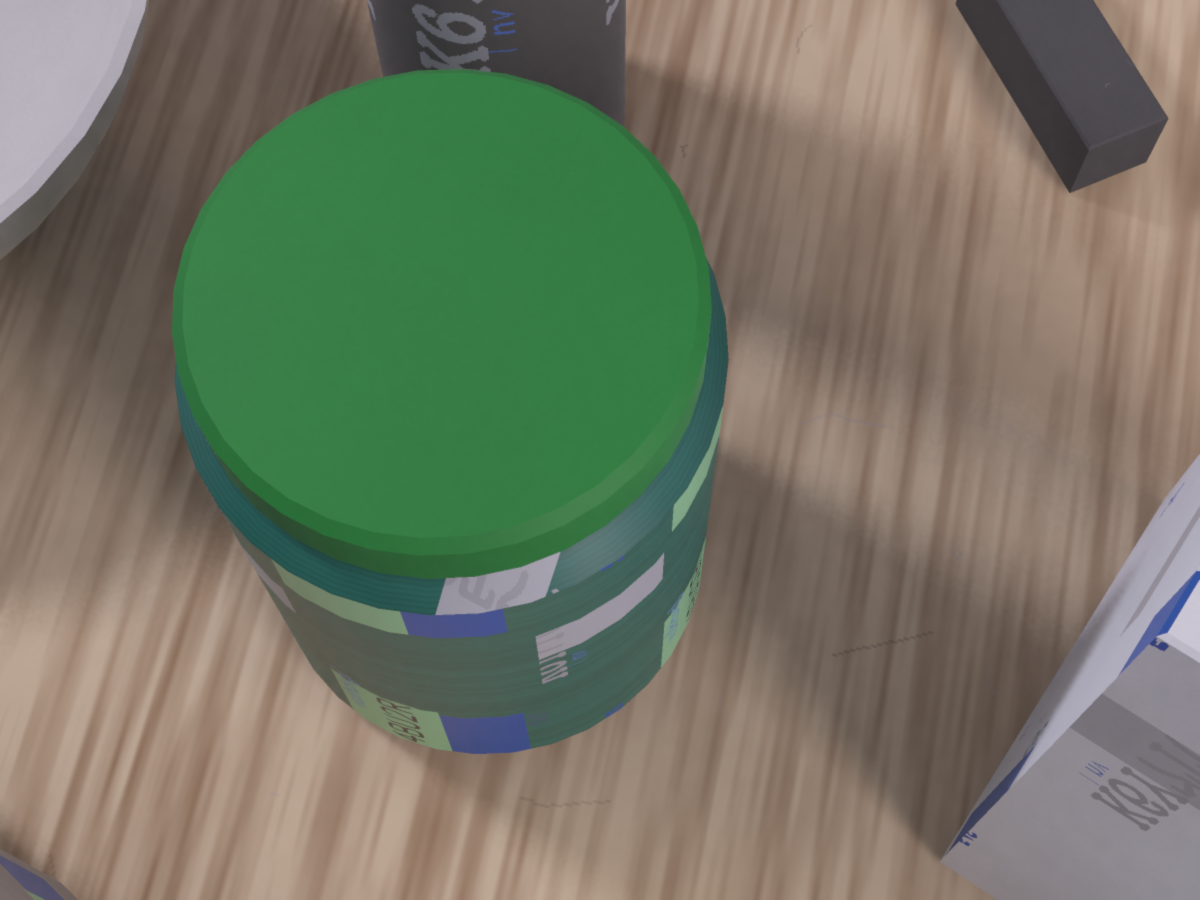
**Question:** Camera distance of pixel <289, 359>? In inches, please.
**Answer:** around 11.0 inches

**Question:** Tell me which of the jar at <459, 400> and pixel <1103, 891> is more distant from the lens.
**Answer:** pixel <1103, 891>

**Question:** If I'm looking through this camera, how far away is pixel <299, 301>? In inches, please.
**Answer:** around 11.1 inches

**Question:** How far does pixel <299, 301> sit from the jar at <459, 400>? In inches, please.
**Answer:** around 1.2 inches

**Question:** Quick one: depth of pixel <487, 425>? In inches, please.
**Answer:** around 10.8 inches

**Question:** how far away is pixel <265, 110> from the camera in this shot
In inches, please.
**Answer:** around 17.2 inches

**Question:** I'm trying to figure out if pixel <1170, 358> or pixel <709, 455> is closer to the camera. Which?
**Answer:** pixel <709, 455>

